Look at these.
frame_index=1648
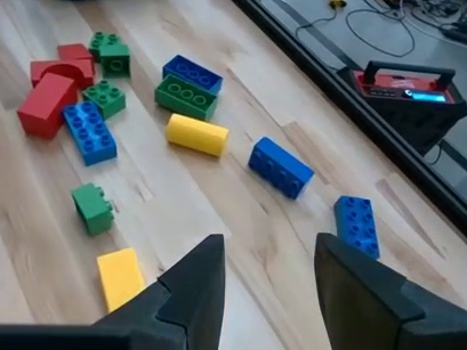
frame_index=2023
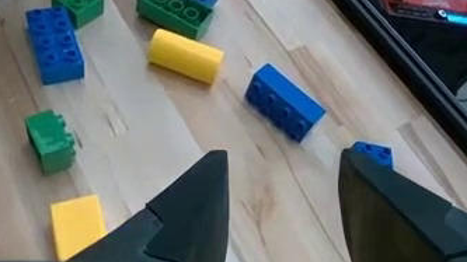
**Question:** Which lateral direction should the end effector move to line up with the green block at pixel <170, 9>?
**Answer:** Left

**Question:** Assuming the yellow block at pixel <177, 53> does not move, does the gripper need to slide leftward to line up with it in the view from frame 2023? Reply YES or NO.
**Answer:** YES

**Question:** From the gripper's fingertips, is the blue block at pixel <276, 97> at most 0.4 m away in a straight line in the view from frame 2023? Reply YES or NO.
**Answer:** YES

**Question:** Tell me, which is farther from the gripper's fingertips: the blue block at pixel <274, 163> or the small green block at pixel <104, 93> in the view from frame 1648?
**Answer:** The small green block

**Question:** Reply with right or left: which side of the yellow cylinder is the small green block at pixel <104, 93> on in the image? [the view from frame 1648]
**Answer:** Left

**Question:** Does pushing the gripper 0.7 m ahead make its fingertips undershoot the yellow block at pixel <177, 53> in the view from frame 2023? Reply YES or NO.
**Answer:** NO

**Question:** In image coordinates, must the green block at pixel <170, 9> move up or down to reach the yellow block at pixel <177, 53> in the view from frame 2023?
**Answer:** Down

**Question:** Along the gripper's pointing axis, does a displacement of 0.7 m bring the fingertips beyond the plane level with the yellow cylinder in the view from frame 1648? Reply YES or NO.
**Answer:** YES

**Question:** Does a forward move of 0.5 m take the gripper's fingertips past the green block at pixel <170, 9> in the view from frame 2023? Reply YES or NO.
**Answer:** YES

